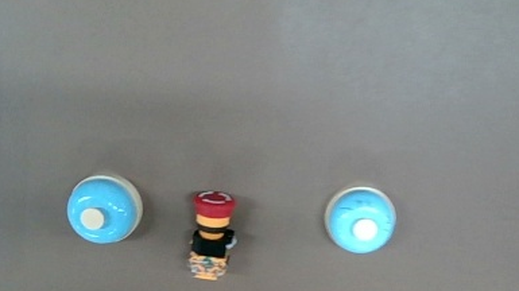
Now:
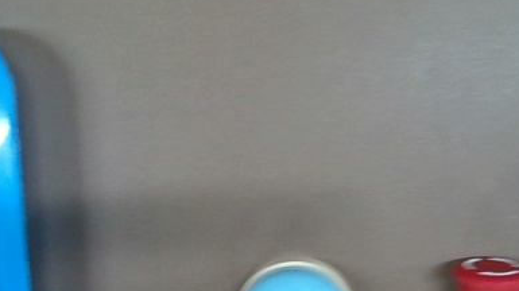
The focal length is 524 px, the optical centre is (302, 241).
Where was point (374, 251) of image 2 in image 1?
[156, 178]
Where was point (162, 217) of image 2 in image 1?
[31, 137]
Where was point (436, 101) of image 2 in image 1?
[198, 98]
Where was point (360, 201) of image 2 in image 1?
[150, 147]
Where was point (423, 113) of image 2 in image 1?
[191, 103]
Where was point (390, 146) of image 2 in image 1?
[170, 119]
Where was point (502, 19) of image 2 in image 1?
[240, 57]
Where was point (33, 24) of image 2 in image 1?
out of view
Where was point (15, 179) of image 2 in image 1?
out of view
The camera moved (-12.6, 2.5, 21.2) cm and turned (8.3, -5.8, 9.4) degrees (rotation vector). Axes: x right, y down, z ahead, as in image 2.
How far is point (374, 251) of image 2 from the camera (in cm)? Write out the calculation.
Match in image 1: (156, 178)
Lens distortion: small
Without the rotation = (156, 178) rotated by (-8.3, 5.8, -9.4) degrees = (210, 274)
Shift in x = 210 - 374 = -164 px
Pixels from centre = 210 - 302 = -92 px
Depth = (focal length * move right - pixels from centre * move ahead) / shift = (524 * (-12.6) - (-92) * 21.2) / (-164) = (-6602.4 - (-1950.4)) / (-164) = -4652 / (-164) = 28.4 cm
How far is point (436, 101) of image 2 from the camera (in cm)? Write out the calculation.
Match in image 1: (198, 98)
Lens distortion: small
Without the rotation = (198, 98) rotated by (-8.3, 5.8, -9.4) degrees = (239, 192)
Shift in x = 239 - 436 = -197 px
Pixels from centre = 239 - 302 = -63 px
Depth = (focal length * move right - pixels from centre * move ahead) / shift = (524 * (-12.6) - (-63) * 21.2) / (-197) = (-6602.4 - (-1335.6)) / (-197) = -5266.8 / (-197) = 26.7 cm
